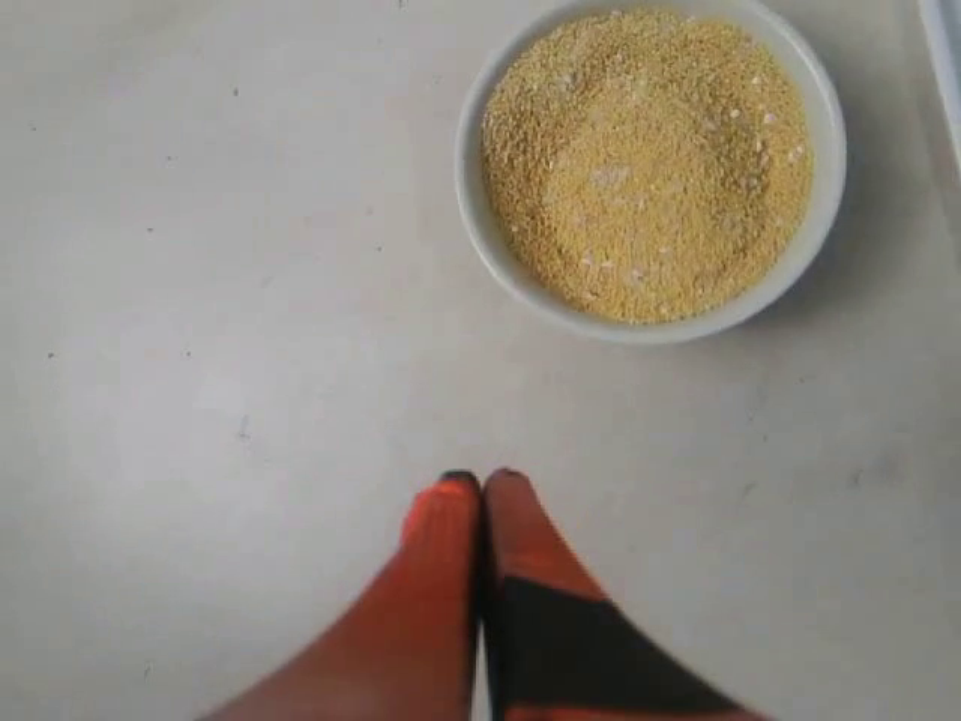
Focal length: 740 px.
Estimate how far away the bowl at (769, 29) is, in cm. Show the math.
Physical size ≈ 12.6 cm
Edge pixels: (455, 171), (846, 171)
Apparent size = 846 - 455 = 391 px
Distance from the camera = focal length × physical size / apparent size = 740 × 12.6 / 391 = 23.8 cm
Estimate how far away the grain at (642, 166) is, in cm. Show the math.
Physical size ≈ 10.8 cm
Edge pixels: (488, 189), (808, 143)
Apparent size = √((808 - 488)² + (189 - 143)²) = 323 px
Distance from the camera = focal length × physical size / apparent size = 740 × 10.8 / 323 = 24.7 cm
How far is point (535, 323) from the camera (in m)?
0.301
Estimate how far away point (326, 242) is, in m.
0.318
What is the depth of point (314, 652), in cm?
6.8
